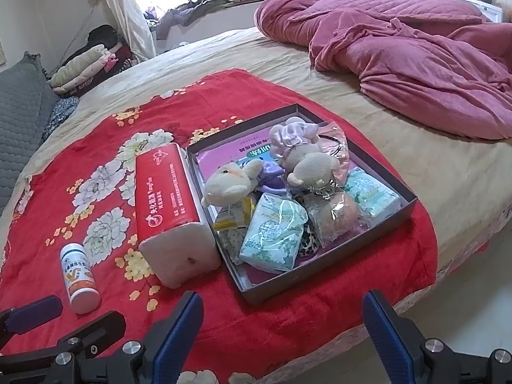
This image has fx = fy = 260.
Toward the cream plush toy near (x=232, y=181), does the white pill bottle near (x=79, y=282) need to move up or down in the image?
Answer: Up.
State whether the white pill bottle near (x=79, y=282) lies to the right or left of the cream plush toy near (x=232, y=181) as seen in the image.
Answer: Left.
